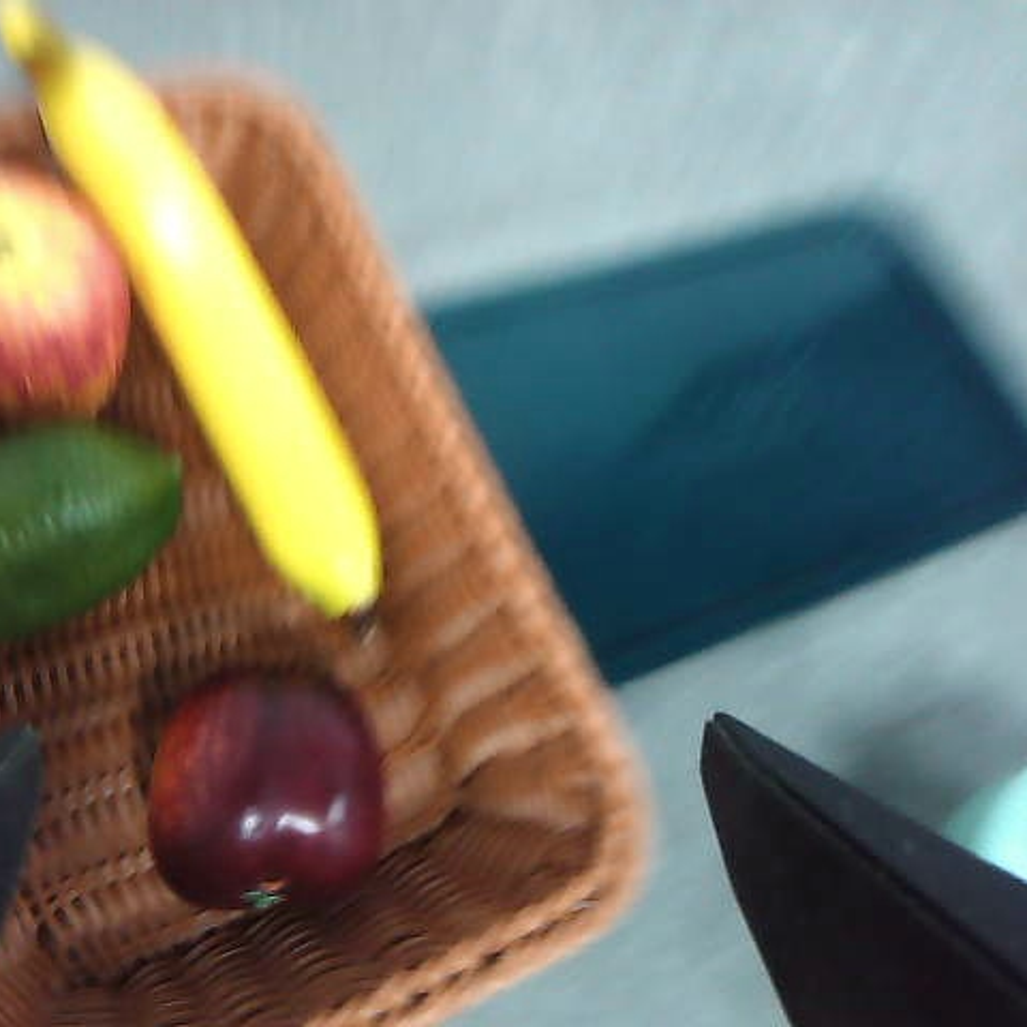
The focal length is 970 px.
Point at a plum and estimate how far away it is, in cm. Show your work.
Location: (268, 786)
Opposite edges: (146, 794), (383, 781)
Size in pixels = √((383 - 146)² + (794 - 781)²) = 237 px
Actual size ≈ 6.2 cm
Depth = focal length × actual size / size in pixels = 970 × 6.2 / 237 = 25.4 cm
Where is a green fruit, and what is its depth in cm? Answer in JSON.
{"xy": [28, 531], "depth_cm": 26.1}
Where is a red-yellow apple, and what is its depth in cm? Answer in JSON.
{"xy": [9, 289], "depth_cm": 27.1}
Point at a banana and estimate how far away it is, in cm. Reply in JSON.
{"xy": [212, 324], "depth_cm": 30.4}
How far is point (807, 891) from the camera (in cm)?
9.7
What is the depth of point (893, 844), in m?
0.088
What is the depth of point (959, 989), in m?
0.076
